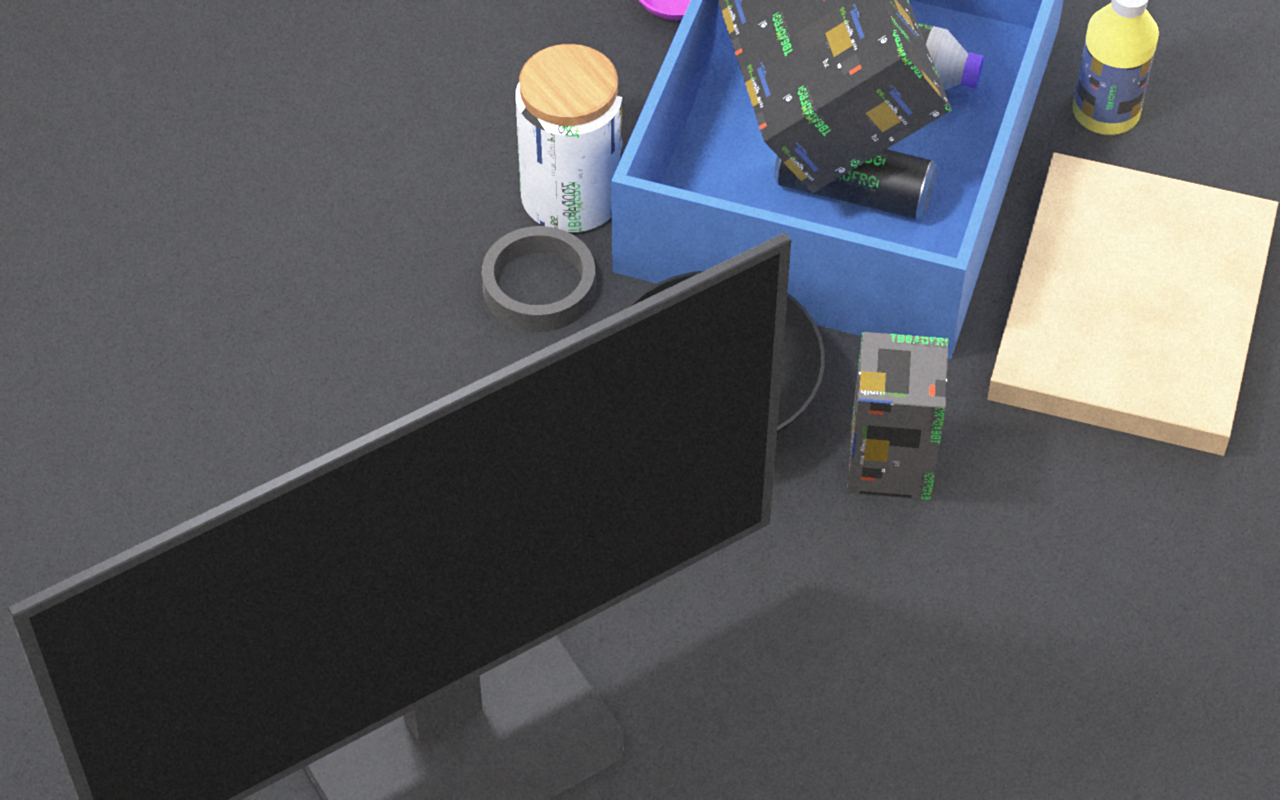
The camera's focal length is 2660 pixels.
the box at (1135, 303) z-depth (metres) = 2.23
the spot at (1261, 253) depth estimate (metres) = 2.27
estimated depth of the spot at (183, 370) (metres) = 2.23
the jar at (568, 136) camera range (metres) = 2.21
